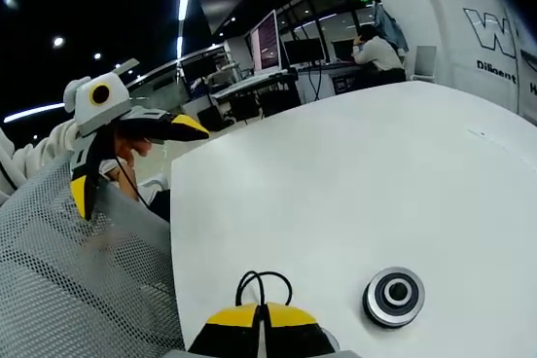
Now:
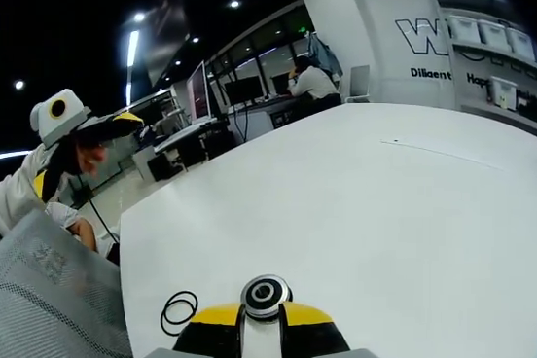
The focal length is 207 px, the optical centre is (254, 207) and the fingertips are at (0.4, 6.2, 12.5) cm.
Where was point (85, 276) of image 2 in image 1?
[120, 232]
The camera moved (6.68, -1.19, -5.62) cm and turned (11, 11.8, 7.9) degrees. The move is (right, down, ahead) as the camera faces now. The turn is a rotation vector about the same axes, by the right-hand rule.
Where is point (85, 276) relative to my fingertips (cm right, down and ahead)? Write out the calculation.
Match in image 1: (120, 232)
Lens distortion: too large to triangulate
Depth by eye ≈ 21.3 cm
Right of the camera ≈ -24.8 cm
Down from the camera ≈ 10.2 cm
From the fingertips = (right, down, depth) − fingertips = (-24.8, 10.2, 21.3) − (0.4, 6.2, 12.5) = (-25.2, 4.0, 8.8) cm
Would the fingertips close on that exact spot? no
